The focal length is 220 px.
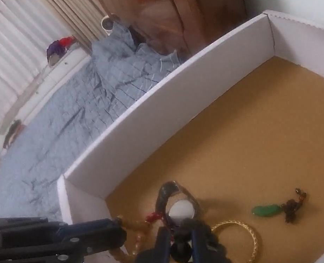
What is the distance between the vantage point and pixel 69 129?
1276 millimetres

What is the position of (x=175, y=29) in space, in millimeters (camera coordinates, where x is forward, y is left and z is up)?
(592, -34, 309)

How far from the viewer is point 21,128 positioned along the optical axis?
8.096ft

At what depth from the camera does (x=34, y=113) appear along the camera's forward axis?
104.88 inches

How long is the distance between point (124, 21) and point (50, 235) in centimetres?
149.7

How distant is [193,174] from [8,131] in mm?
3156

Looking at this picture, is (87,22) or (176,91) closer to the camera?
(176,91)

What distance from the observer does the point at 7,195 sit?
1358 mm

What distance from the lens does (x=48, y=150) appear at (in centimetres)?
129.4

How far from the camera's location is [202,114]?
37.6cm

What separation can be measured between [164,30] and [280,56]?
447 millimetres

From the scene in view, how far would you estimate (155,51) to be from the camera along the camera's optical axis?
3.520 feet

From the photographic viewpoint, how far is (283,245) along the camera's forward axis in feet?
0.62

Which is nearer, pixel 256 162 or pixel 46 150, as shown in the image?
pixel 256 162

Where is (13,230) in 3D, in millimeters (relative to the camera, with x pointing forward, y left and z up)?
(132, 124, -72)

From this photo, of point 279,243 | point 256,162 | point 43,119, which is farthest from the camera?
point 43,119

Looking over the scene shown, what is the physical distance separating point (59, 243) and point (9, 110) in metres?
3.72

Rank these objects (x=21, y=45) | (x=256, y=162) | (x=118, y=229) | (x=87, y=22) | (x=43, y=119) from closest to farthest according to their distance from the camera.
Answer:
(x=118, y=229), (x=256, y=162), (x=43, y=119), (x=87, y=22), (x=21, y=45)

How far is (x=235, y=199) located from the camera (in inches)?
10.07

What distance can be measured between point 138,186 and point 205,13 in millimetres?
353

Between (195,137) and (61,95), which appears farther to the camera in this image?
(61,95)

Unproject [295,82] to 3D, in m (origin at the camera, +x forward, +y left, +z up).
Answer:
(0.318, -0.225, 0.096)

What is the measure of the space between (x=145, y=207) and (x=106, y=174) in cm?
8.7
